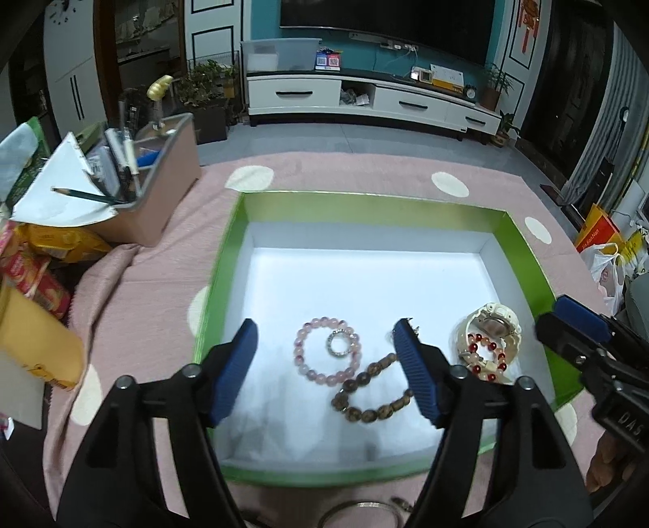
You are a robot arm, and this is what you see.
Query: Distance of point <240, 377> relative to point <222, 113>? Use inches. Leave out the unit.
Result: 61.6
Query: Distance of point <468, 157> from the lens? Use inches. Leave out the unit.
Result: 58.9
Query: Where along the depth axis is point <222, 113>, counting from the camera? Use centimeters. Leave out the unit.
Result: 122.4
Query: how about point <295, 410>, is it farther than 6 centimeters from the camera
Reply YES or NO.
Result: YES.
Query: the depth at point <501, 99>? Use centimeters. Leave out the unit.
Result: 155.9
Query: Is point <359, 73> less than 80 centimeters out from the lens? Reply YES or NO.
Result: NO.
